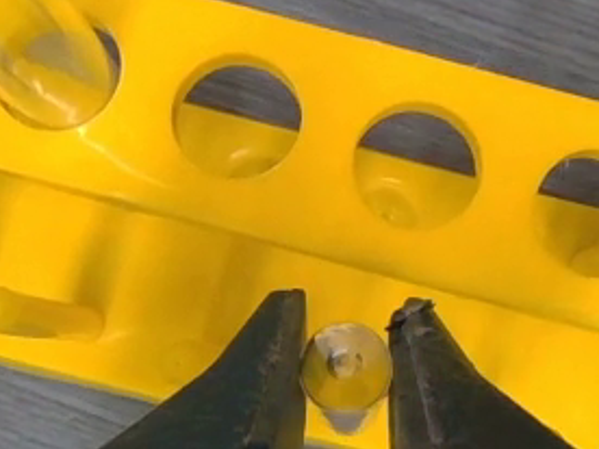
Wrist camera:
In this image, the depth of point [387, 367] is roughly 13.5 cm.
In this image, the depth of point [120, 358] is roughly 23.2 cm.
In this image, the depth of point [172, 339] is roughly 23.1 cm.
In this image, the depth of point [357, 81] is roughly 16.1 cm.
